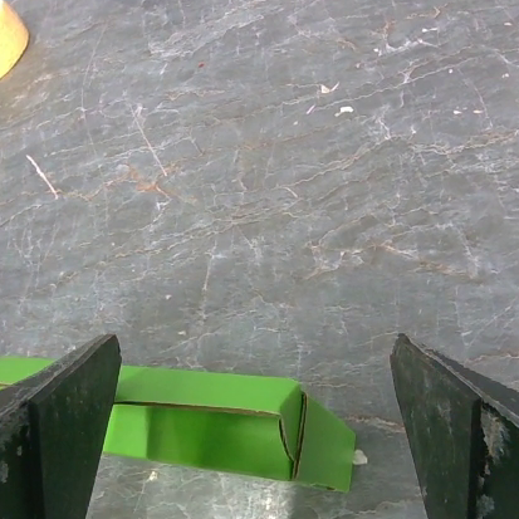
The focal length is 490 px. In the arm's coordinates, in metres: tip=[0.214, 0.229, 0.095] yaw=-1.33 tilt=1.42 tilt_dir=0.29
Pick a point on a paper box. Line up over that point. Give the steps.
Paper box: pixel (229, 422)
Where the gripper would land: (320, 422)
Offset right in the image: about -0.012 m
Offset up in the image: about -0.019 m
Image right, in the arm's axes = (cos(yaw), sin(yaw)) = (cos(-1.33), sin(-1.33)) = (0.238, -0.971)
Image up, in the arm's axes = (-sin(yaw), cos(yaw)) = (0.971, 0.238)
Move = offset right * image right + offset up * image up = -0.012 * (0.238, -0.971) + (-0.019) * (0.971, 0.238) = (-0.021, 0.007) m
Target = tip + move = (0.214, 0.229) + (-0.021, 0.007) = (0.193, 0.236) m
Distance to move = sqrt((-0.021)^2 + 0.007^2) = 0.022 m
Lined up before the move (within 0.02 m)? 0.022 >= 0.02, so no
